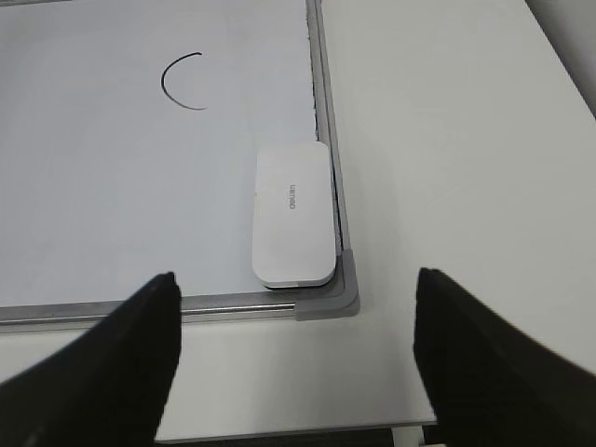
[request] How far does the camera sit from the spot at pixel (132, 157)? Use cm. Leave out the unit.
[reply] 42.5
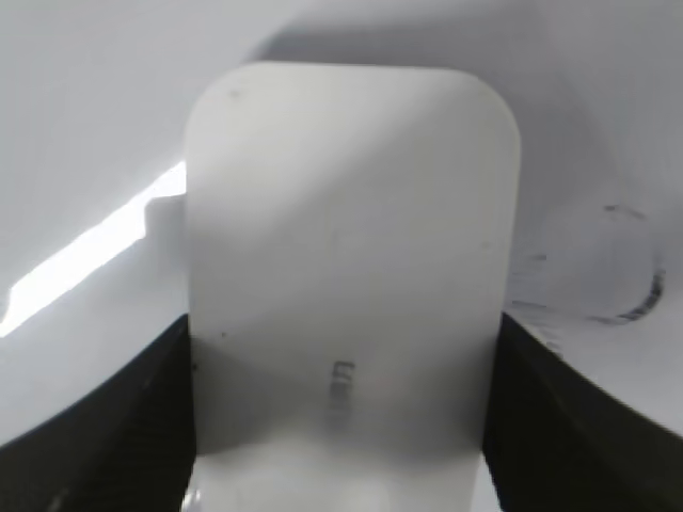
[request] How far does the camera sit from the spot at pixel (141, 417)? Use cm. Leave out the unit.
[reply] 7.9
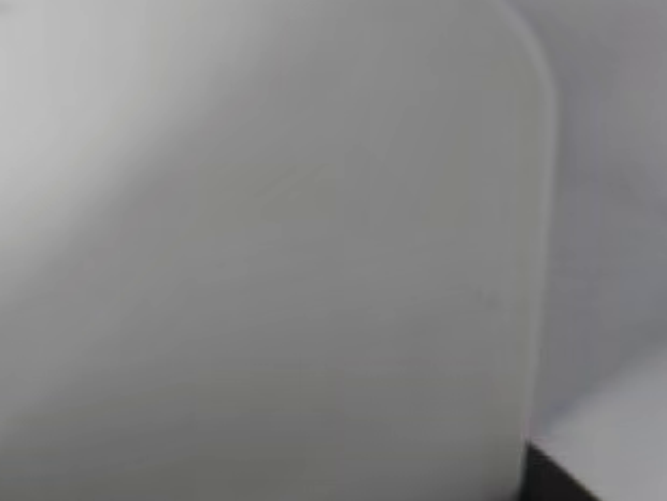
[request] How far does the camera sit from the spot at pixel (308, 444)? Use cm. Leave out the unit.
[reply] 10.3
